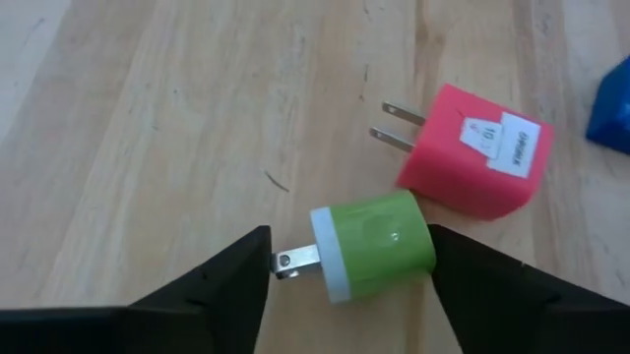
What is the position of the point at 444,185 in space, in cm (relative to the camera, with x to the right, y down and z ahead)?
(4.5, 0.2, 11.3)

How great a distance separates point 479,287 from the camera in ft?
0.25

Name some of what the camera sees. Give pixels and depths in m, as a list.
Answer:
- green plug [379,244]: 0.101 m
- red plug [471,152]: 0.101 m

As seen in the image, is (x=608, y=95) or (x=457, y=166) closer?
(x=457, y=166)

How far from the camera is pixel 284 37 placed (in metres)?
0.16

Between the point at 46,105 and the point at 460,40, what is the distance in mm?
207

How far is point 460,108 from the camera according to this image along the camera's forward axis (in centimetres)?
10.6

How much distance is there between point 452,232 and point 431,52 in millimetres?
100

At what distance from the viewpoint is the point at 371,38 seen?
160 millimetres

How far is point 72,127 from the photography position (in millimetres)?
151

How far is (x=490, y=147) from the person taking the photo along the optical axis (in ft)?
0.33

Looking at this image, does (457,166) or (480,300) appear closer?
(480,300)

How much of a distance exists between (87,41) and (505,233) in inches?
8.77

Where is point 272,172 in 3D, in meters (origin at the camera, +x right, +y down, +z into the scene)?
(-0.020, -0.003, 0.140)

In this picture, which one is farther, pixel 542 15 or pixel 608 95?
pixel 542 15

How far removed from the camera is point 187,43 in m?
0.16

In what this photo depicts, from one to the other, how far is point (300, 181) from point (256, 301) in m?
0.06

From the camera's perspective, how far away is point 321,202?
134mm
